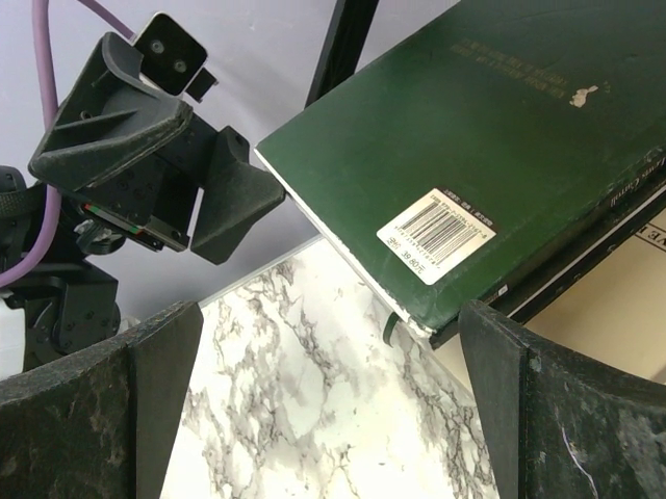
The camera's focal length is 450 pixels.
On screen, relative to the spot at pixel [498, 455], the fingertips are higher.
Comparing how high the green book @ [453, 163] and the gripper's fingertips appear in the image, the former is higher.
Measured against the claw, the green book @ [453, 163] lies right.
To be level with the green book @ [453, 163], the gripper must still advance 2.7 inches.
